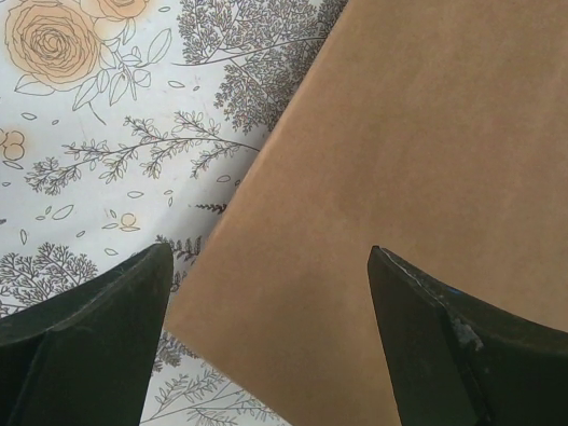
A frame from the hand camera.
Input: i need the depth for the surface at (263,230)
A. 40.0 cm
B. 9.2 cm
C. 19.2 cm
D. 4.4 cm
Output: C
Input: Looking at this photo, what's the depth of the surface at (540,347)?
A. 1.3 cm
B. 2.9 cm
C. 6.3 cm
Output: C
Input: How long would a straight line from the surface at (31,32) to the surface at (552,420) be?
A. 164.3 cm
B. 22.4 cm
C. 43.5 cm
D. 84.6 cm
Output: B
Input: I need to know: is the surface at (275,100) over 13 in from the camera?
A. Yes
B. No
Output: B
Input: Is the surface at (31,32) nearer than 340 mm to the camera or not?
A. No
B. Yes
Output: B
